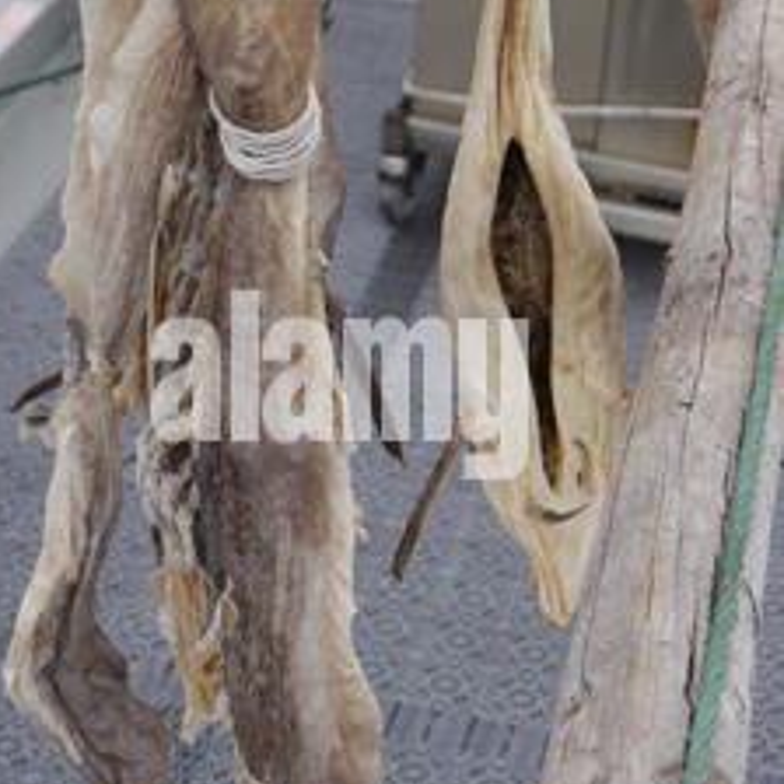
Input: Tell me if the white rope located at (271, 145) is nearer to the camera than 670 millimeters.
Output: no
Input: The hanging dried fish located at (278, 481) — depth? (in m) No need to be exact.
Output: 1.61 meters
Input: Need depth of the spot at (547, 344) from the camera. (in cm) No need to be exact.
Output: 196 centimeters
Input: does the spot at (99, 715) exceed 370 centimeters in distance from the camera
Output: no
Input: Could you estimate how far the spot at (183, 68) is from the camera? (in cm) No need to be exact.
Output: 153 centimeters
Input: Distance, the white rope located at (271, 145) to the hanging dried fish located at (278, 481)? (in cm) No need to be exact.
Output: 19 centimeters
